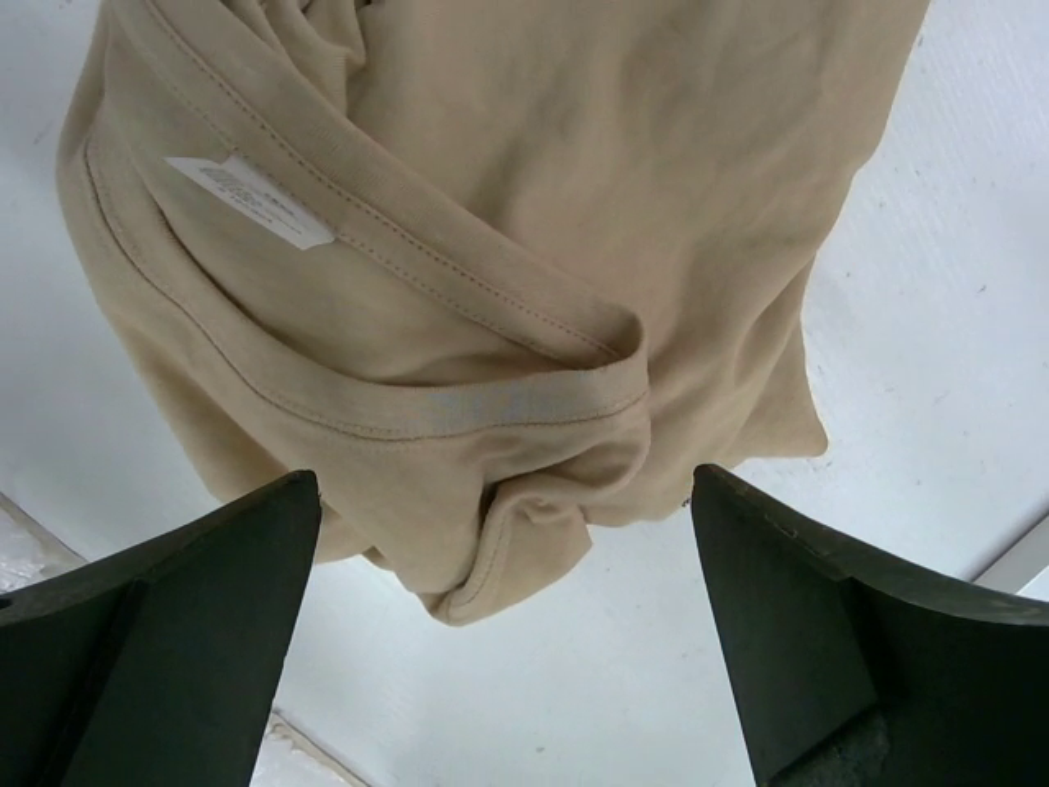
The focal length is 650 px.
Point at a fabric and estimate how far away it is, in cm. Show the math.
Pixel: (574, 204)
Opposite edges: (105, 312), (799, 312)
Size in pixels = 799 - 105 = 694 px
Actual size ≈ 21.5 cm
Distance = focal length * actual size / size in pixels = 650 * 21.5 / 694 = 20.1 cm
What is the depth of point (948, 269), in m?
0.259
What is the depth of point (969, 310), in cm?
26.5
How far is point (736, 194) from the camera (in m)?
0.208
